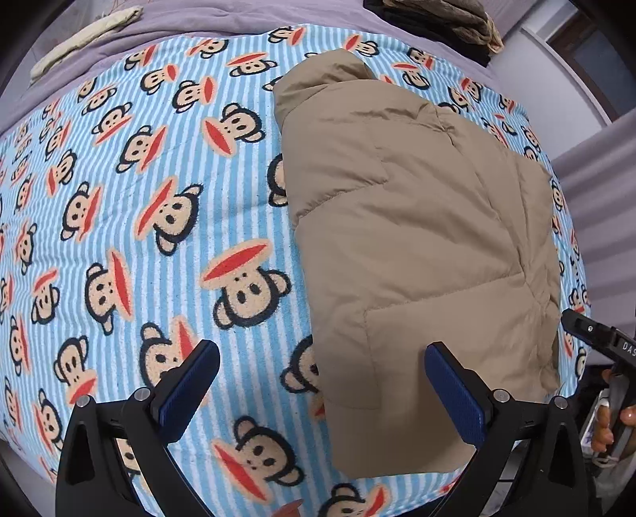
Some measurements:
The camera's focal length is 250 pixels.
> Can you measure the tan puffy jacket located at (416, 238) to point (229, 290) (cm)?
The distance is about 16.4cm.
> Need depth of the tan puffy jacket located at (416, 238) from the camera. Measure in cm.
It's roughly 13.8cm from the lens.
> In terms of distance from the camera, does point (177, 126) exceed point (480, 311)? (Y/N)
Y
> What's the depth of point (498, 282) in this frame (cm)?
I'd say 13.3cm.
